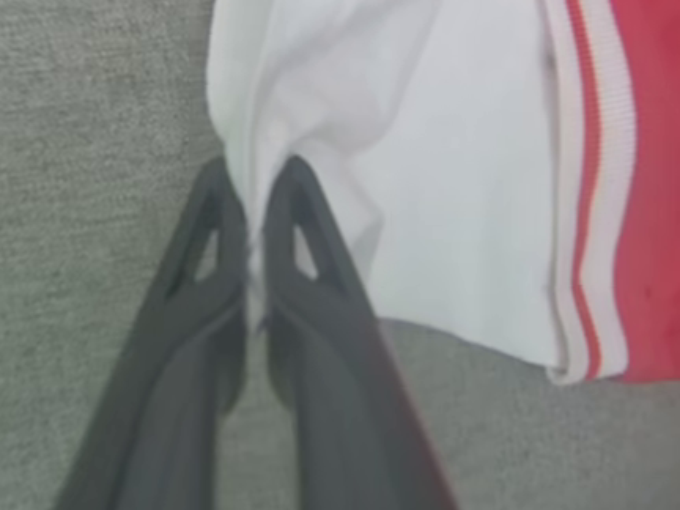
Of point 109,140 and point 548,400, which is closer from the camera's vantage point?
point 109,140

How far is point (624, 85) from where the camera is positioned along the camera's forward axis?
0.496 ft

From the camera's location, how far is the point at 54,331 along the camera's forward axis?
13.6cm

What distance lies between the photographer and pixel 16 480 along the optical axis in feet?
0.452

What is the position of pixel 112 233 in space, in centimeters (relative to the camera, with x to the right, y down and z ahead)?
(-4.1, -0.4, 13.7)

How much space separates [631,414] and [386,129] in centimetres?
8.9

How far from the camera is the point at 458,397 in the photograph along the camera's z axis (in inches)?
6.49

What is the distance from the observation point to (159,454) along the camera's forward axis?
0.066 metres

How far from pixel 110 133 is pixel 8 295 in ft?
0.108

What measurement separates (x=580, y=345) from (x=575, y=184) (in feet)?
0.106

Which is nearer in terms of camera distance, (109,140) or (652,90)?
(109,140)

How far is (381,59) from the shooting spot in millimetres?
136

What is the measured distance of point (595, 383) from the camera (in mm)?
176

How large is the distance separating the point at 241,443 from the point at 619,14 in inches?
4.35

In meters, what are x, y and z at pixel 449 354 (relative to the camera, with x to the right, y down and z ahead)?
(0.022, 0.019, 0.162)

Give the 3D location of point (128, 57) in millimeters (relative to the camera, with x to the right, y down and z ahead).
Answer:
(-38, -36, 134)

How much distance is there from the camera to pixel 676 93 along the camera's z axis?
0.525ft

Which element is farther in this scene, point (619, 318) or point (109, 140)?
point (619, 318)

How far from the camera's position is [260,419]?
15.1cm

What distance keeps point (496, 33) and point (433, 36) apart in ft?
0.045

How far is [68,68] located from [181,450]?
0.287 feet
